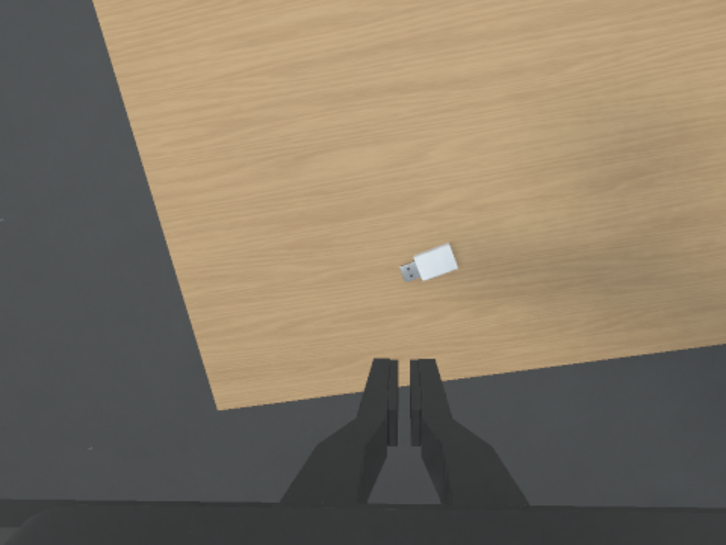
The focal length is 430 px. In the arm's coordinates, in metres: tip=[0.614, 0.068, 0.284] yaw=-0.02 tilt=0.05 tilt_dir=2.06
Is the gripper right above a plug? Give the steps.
Plug: at (430, 264)
Spot straight below the gripper: (411, 242)
Offset right in the picture ≈ 0.013 m
Offset up in the picture ≈ -0.013 m
Picture right, in the arm's axes = (cos(yaw), sin(yaw)) = (cos(-0.02), sin(-0.02)) = (1.000, -0.020)
Picture up, in the arm's axes = (-sin(yaw), cos(yaw)) = (0.020, 1.000)
Move = offset right · picture right + offset up · picture up = 0.013 · (1.000, -0.020) + (-0.013) · (0.020, 1.000) = (0.013, -0.013) m
New position = tip + move = (0.614, 0.068) + (0.013, -0.013) = (0.627, 0.055) m
Length of the move = √(0.013² + (-0.013)²) = 0.018 m
Lined up (within 0.02 m)? 0.018 < 0.02, so yes
